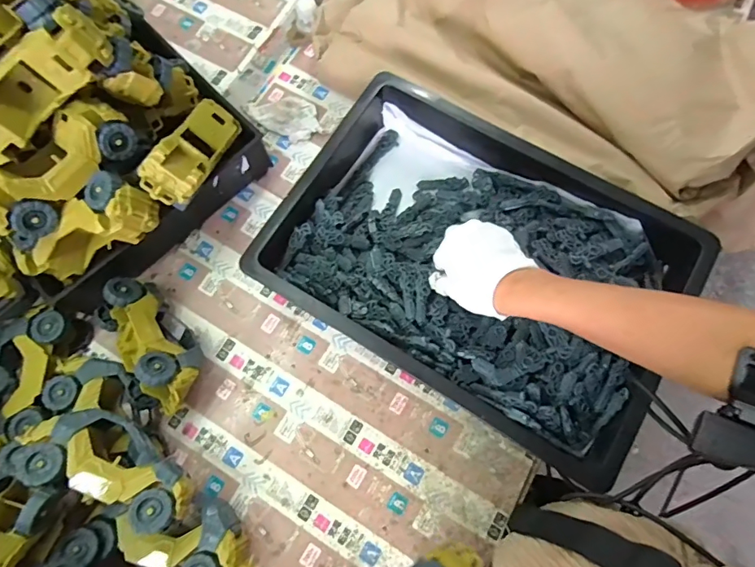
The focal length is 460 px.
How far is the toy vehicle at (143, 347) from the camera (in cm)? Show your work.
Endpoints: (102, 290), (191, 388)
Physical size ~ 15.1 cm
Apparent size = sqrt((191 - 102)**2 + (388 - 290)**2) = 132 px
Distance from the camera = focal length * physical size / apparent size = 460 * 15.1 / 132 = 52.6 cm
